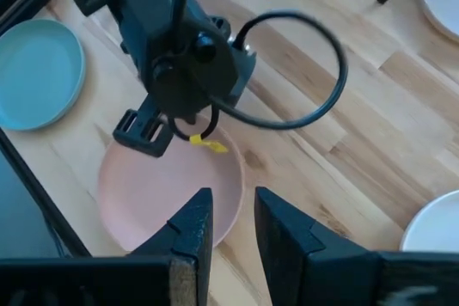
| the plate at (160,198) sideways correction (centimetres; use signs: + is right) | -7.7 |
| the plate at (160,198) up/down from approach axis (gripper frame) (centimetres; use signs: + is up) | -13.8 |
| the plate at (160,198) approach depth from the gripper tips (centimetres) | 23.8 |
